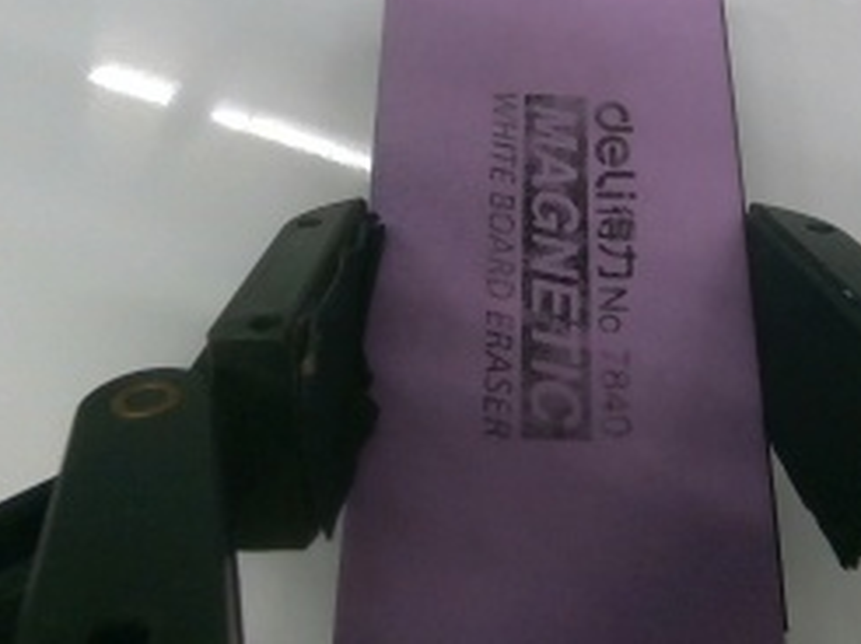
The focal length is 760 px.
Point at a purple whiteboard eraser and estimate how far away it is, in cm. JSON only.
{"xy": [558, 512], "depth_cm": 8.0}
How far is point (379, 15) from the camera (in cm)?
14.4
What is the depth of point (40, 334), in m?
0.123
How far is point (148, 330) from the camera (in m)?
0.123
